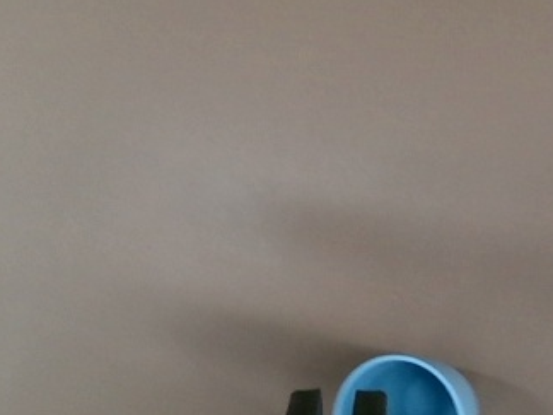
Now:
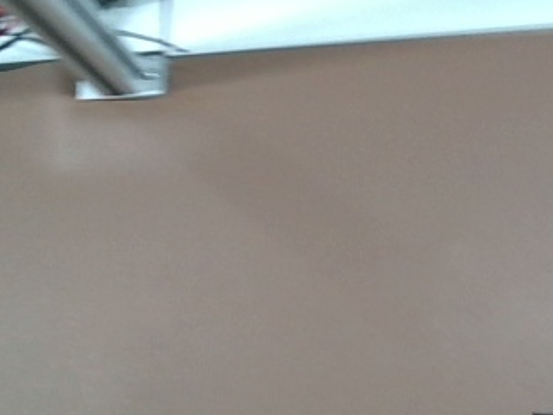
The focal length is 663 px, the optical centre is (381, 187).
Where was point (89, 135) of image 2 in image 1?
out of view
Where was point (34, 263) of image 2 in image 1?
[450, 72]
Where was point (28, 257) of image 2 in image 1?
[444, 63]
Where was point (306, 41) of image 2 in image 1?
out of view
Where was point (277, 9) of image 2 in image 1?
out of view
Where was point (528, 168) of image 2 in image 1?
out of view
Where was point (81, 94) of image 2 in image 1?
out of view
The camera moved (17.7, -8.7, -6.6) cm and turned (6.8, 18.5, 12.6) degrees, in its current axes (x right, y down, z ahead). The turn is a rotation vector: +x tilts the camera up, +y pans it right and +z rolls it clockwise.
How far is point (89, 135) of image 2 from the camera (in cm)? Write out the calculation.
Same point in image 1: out of view, so can't triangulate
Depth by eye ~ 60.4 cm
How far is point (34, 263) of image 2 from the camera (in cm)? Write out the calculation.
Same point in image 1: (450, 72)
Lens distortion: small
Corrected for the turn = (450, 72) rotated by (-6.8, -18.5, -12.6) degrees = (217, 162)
Shift in x = 217 - 34 = 183 px
Pixels from centre = 217 - 381 = -164 px
Depth = (focal length * move right - pixels from centre * move ahead) / shift = (663 * 17.7 - (-164) * (-6.6)) / 183 = (11735.1 - 1082.4) / 183 = 10652.7 / 183 = 58.2 cm
